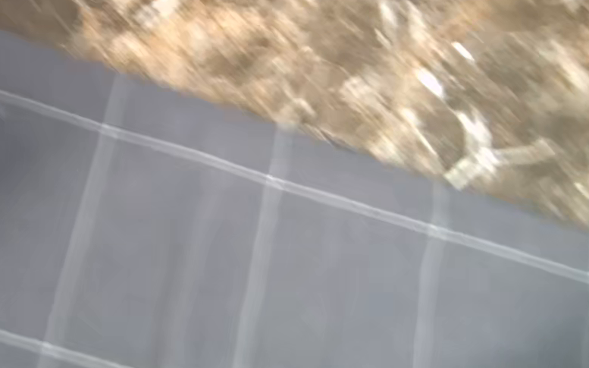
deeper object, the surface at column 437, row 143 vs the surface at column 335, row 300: The surface at column 437, row 143
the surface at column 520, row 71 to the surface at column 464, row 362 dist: 16.2 cm
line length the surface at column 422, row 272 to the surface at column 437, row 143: 6.8 cm
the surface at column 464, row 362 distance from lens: 28.9 cm
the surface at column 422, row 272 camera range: 29.0 cm
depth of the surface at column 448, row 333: 28.9 cm
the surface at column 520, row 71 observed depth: 34.1 cm
